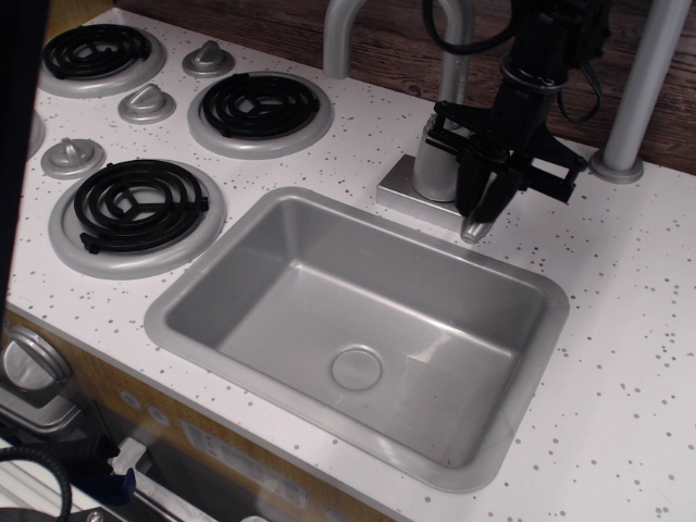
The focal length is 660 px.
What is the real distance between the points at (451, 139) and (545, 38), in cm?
9.4
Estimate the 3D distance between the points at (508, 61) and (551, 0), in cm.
4.0
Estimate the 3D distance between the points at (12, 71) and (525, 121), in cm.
32.0
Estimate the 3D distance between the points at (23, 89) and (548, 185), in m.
0.347
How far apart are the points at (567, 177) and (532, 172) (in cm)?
2.2
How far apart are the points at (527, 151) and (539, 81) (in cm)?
4.8
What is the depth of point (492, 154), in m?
0.430
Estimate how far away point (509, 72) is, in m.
0.379
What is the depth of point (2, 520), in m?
0.255
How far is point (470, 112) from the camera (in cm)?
42.9
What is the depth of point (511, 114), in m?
0.398
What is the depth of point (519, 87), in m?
0.377
